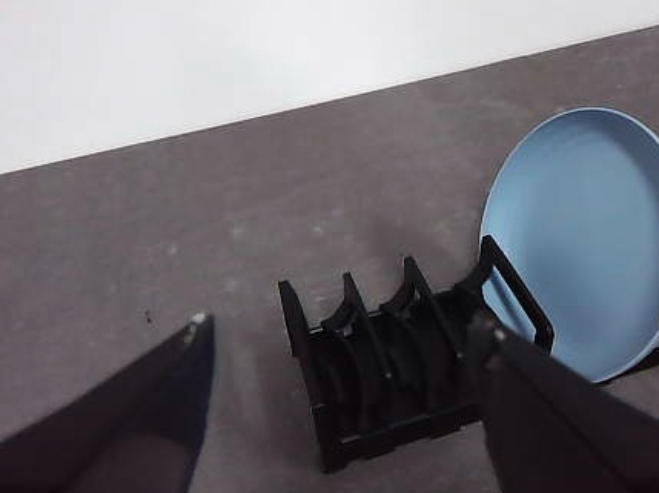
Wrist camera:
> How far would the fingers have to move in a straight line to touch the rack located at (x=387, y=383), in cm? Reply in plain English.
The rack located at (x=387, y=383) lies roughly 41.1 cm from the fingertips.
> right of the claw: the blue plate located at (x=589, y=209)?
Yep
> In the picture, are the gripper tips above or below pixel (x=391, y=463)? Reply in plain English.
The gripper tips appear above pixel (x=391, y=463) in the picture.
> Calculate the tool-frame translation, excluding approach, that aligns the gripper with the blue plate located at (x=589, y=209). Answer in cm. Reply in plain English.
To line the gripper up with the blue plate located at (x=589, y=209) in its own frame, it should move 18.8 cm to the right and 12.5 cm down.
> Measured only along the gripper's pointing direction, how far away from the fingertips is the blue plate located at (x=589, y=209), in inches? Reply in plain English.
The forward offset of the blue plate located at (x=589, y=209) from the gripper's fingertips along the gripper's pointing direction is 15.1 in.
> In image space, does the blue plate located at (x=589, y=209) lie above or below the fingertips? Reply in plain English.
The blue plate located at (x=589, y=209) appears above the fingertips in the image.
